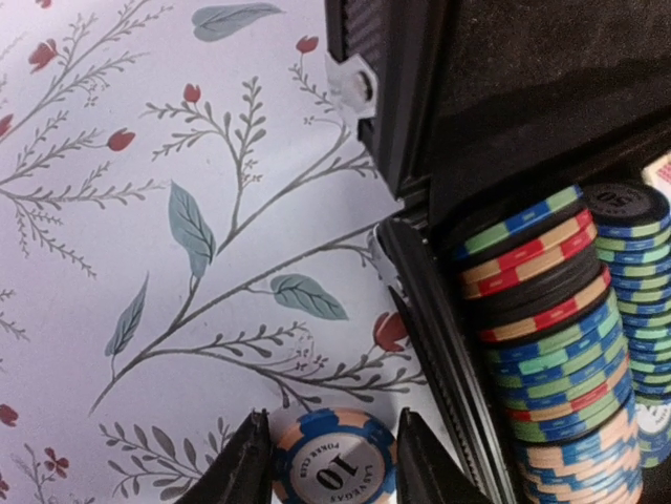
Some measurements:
the blue-edged chip @ (333, 457) from fingertips, gripper axes - right by 0 mm, down by 3 mm, back by 8 mm
